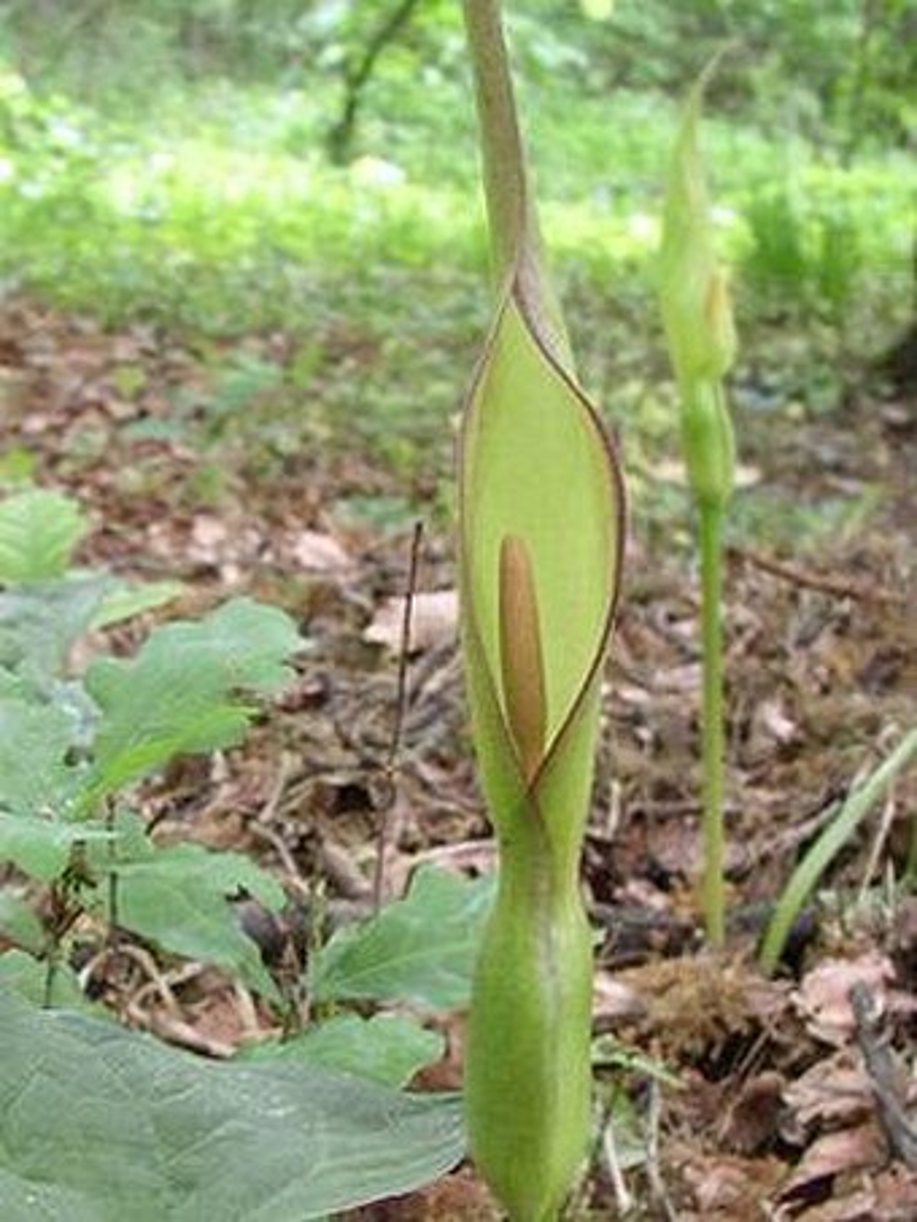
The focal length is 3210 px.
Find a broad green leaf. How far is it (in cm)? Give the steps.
Location: (187, 689)
Edges: (95, 753), (289, 619)
Span in the image = √((289 − 95)² + (753 − 619)²) = 236 px
Physical span ≈ 6.2 cm
Distance from the camera = focal length × physical span ÷ span in the image = 3210 × 6.2 ÷ 236 = 84.3 cm
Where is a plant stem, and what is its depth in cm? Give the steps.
Location: (710, 724)
Edges: (710, 508), (716, 945)
Span in the image = √((716 − 710)² + (945 − 508)²) = 437 px
Physical span ≈ 16.1 cm
Distance from the camera = focal length × physical span ÷ span in the image = 3210 × 16.1 ÷ 437 = 118.3 cm
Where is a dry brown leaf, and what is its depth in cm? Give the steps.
Location: (837, 1155)
Edges: (780, 1193), (880, 1134)
Span in the image = √((880 − 780)² + (1193 − 1134)²) = 116 px
Physical span ≈ 3.8 cm
Distance from the camera = focal length × physical span ÷ span in the image = 3210 × 3.8 ÷ 116 = 105.2 cm
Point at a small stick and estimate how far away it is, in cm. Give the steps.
Location: (397, 718)
Edges: (376, 910), (419, 521)
Span in the image = √((419 − 376)² + (910 − 521)²) = 391 px
Physical span ≈ 12.0 cm
Distance from the camera = focal length × physical span ÷ span in the image = 3210 × 12.0 ÷ 391 = 98.5 cm
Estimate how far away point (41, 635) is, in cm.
98.6
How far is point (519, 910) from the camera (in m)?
0.773
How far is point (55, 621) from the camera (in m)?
0.988
